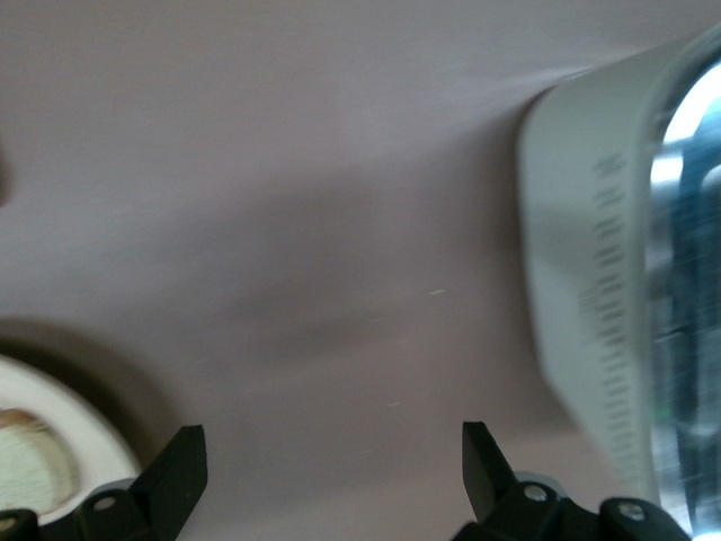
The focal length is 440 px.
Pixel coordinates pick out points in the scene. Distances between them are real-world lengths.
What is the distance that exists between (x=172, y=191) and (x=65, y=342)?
6.88 inches

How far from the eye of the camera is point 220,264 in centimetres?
35.9

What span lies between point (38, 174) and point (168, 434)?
0.251 meters

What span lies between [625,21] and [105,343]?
0.481 metres

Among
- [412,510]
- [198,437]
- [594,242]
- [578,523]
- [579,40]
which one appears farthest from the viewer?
[412,510]

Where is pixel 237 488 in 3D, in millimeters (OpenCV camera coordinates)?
(-122, 209, 419)

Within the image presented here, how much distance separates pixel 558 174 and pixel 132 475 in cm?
41.6

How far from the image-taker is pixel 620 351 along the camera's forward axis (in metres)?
0.203

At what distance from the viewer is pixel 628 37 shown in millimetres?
302

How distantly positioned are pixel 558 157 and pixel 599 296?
0.271 feet

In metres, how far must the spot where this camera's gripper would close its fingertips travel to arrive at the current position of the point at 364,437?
0.251

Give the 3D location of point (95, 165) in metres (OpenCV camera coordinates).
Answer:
(-0.212, -0.085, 0.342)

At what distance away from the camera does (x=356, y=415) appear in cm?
39.2

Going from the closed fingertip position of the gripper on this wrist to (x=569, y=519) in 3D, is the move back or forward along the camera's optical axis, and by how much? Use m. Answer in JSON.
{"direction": "back", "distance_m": 0.064}

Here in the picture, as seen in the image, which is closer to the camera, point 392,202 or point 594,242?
point 594,242

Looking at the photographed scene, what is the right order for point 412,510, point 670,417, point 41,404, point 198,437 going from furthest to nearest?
point 412,510 → point 41,404 → point 670,417 → point 198,437

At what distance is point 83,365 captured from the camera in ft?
1.281

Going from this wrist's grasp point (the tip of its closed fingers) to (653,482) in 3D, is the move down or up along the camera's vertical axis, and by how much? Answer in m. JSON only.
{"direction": "down", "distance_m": 0.036}

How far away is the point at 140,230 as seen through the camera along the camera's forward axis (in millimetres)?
354

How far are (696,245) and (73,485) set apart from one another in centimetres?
50.5

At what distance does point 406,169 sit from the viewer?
0.333m

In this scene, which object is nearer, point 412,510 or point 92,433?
point 92,433

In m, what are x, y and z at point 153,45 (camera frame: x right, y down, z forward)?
(-0.154, -0.166, 0.317)

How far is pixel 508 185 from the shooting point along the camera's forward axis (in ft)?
1.088

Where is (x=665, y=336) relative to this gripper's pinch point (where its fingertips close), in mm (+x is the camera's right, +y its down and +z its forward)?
(131, -34, 8)

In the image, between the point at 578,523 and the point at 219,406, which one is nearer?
the point at 578,523

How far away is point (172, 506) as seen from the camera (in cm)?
12.3
